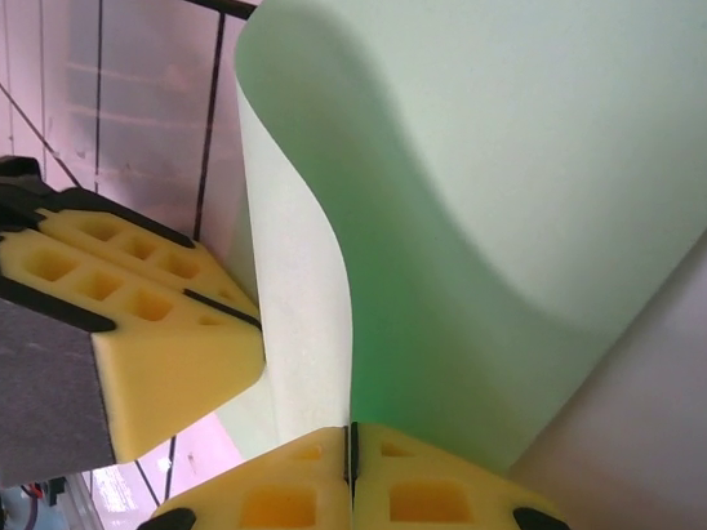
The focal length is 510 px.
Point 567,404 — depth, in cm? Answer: About 7.4cm
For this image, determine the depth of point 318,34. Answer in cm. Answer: About 10.2cm
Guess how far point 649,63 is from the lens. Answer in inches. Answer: About 2.4in
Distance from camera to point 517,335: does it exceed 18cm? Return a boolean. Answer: False
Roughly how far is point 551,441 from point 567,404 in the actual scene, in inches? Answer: About 0.3in
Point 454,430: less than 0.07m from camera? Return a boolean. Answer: False
